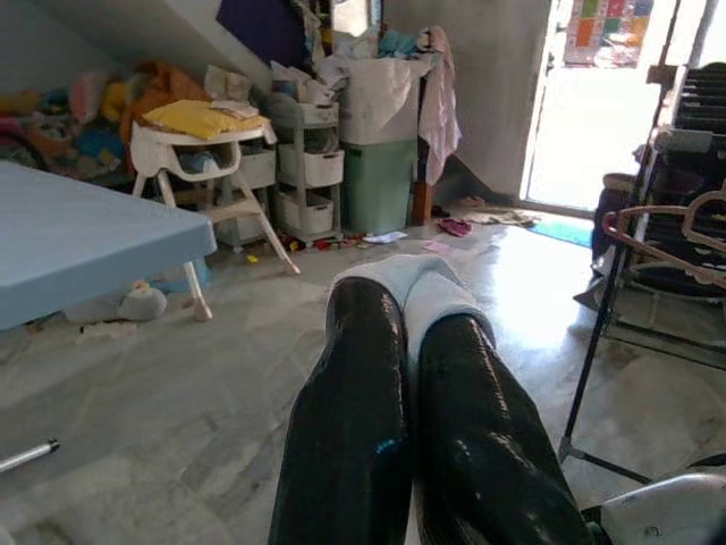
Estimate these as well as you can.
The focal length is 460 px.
> Say which is more distant from the camera: the spot at column 204, row 466 or the spot at column 57, row 281.
As for the spot at column 204, row 466 and the spot at column 57, row 281, the farther away is the spot at column 204, row 466.
> Pick the farther one: the spot at column 114, row 466 or the spot at column 10, row 300.
When the spot at column 114, row 466 and the spot at column 10, row 300 are compared by camera distance, the farther is the spot at column 114, row 466.
> The spot at column 95, row 275 is how far from the camera? Roughly is fine.
The spot at column 95, row 275 has a depth from the camera of 51 cm.
> What's the z-distance of the spot at column 579, row 447 from the camera? Roughly is fine.
The spot at column 579, row 447 has a depth from the camera of 121 cm.
